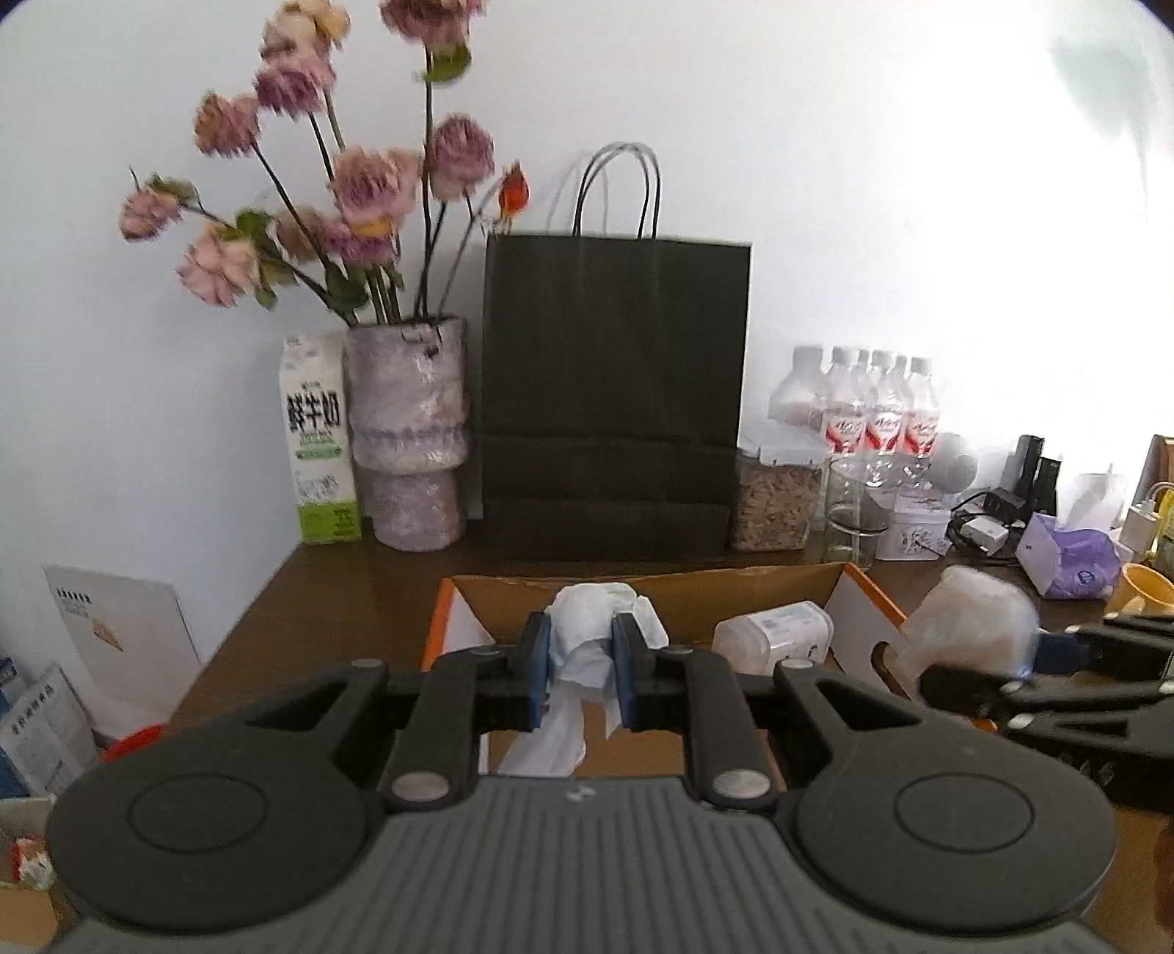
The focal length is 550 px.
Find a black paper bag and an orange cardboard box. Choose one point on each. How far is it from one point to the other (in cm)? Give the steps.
Black paper bag: at (613, 388), depth ≈ 51.7 cm
Orange cardboard box: at (866, 595), depth ≈ 38.7 cm
Difference in the image plane ≈ 26.6 cm
Depth difference = 51.7 - 38.7 = 13.0 cm
Distance = sqrt(difference in the image plane^2 + depth difference^2) = sqrt(26.6^2 + 13.0^2) = 29.6 cm
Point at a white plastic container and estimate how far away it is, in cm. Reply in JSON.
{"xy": [777, 635], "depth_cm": 34.5}
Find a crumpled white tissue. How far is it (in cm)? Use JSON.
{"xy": [587, 646], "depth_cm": 13.0}
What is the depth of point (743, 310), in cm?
47.6
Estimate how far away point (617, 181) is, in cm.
53.4
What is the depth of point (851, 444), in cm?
58.9
